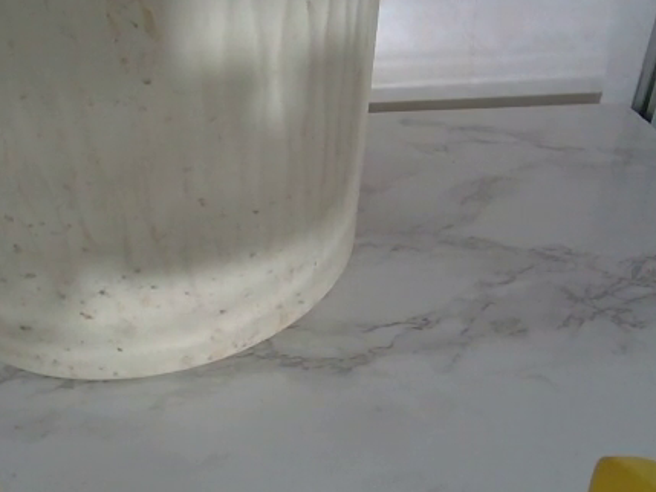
> i need the depth for pixel (603, 197)
Around 35.9 centimetres.
> dist pixel (419, 95) to pixel (528, 31)?
Around 9.2 centimetres.
> Report the depth difference of pixel (505, 83) with respect to pixel (514, 165).
Around 9.7 centimetres.
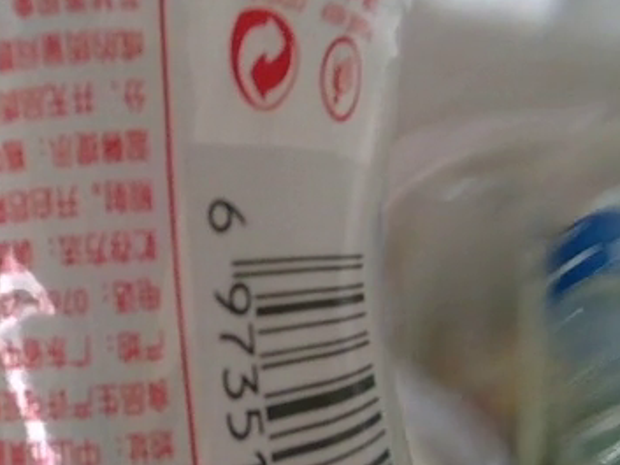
> i need the depth for pixel (519, 148)
Around 35.5 centimetres.
> dist pixel (394, 243) to pixel (171, 97)?
Around 27.2 centimetres.
> Report the depth difference of pixel (394, 243) with respect to pixel (292, 183).
Around 26.1 centimetres.
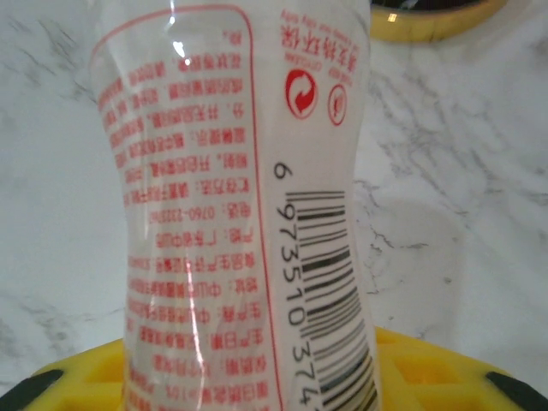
> i need the depth for pixel (85, 314)
Around 18.4 centimetres.
> dist pixel (85, 314) to pixel (69, 219)?
Around 5.6 centimetres.
> Report the depth difference of pixel (382, 276) with respect to pixel (134, 398).
Around 12.1 centimetres.
